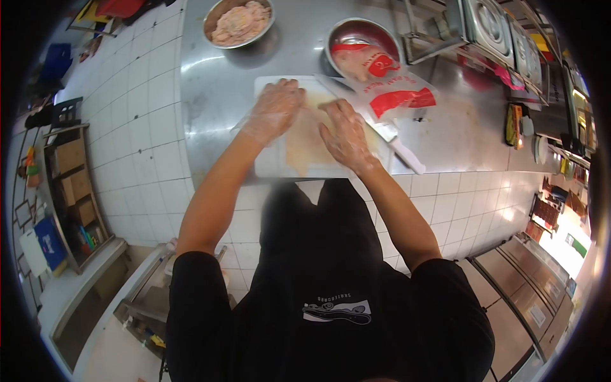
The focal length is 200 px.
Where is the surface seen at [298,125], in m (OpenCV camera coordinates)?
(-0.017, -0.161, 0.436)

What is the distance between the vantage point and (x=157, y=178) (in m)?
1.344

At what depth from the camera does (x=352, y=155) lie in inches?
13.72

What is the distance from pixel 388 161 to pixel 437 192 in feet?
4.653

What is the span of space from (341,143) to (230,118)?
28.4 cm

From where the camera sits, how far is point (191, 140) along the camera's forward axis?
0.446m

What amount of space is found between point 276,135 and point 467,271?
9.484 feet

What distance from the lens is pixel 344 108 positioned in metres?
0.346

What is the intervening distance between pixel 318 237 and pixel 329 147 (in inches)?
30.32

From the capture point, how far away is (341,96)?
1.345 feet

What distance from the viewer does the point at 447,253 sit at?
1.715 m

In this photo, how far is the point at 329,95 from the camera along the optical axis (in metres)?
0.411

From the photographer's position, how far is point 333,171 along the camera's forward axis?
470mm

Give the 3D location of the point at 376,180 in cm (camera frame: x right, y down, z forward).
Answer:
(13.3, -2.8, 34.9)

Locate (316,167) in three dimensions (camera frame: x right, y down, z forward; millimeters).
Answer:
(26, -67, 463)

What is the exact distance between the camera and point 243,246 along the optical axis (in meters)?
1.622
